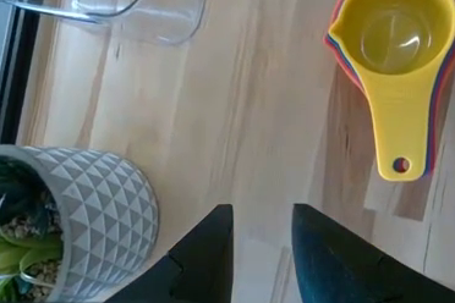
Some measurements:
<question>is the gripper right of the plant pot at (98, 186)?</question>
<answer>yes</answer>
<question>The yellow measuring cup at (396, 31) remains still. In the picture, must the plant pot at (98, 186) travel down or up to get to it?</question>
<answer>up</answer>
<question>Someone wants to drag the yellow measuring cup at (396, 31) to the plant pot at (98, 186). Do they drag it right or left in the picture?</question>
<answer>left</answer>
